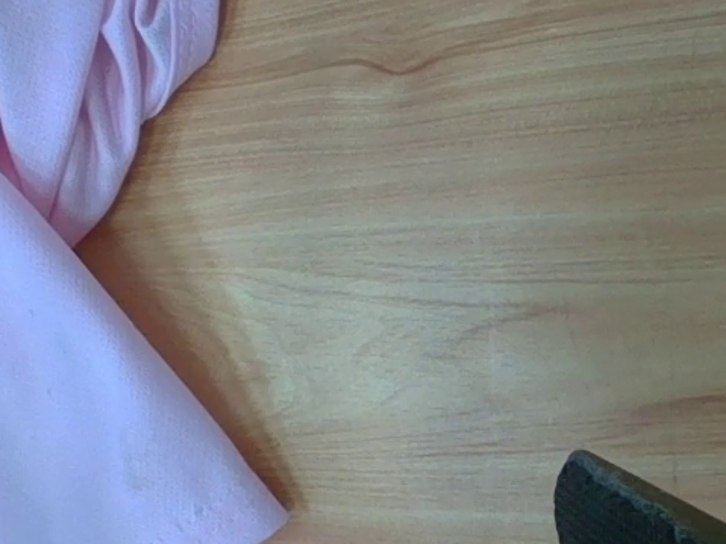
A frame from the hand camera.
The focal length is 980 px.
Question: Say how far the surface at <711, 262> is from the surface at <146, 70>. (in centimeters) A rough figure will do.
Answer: Approximately 15 cm.

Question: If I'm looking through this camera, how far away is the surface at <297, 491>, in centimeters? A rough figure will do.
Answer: Roughly 27 cm from the viewpoint.

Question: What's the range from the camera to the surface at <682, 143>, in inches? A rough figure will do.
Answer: That's 9 in.

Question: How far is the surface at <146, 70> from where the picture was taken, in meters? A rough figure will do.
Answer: That's 0.27 m.

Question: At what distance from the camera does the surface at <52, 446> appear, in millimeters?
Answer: Estimated at 280 mm.

